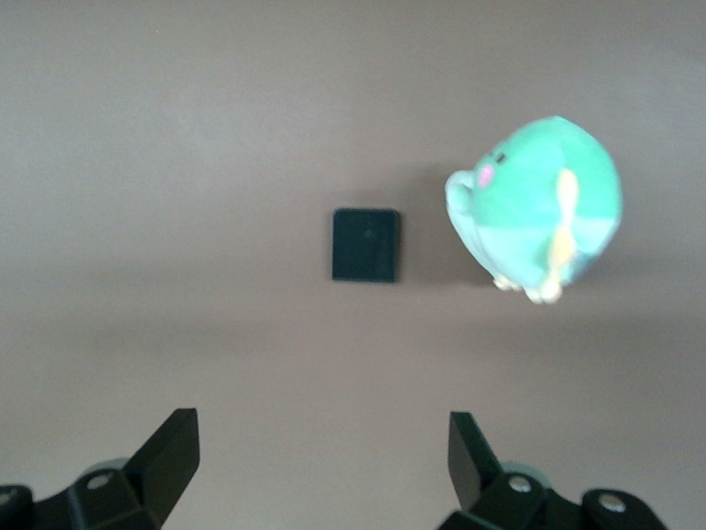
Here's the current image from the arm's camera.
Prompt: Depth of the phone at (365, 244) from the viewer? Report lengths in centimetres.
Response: Depth: 47.8 cm.

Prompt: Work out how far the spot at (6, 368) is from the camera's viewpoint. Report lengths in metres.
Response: I'd estimate 0.579 m.

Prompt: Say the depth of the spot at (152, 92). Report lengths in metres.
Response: About 0.482 m.

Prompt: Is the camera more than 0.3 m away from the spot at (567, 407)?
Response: yes

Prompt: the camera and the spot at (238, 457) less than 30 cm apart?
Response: no

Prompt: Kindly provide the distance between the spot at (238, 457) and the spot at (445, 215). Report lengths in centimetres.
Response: Just about 41.0 cm.

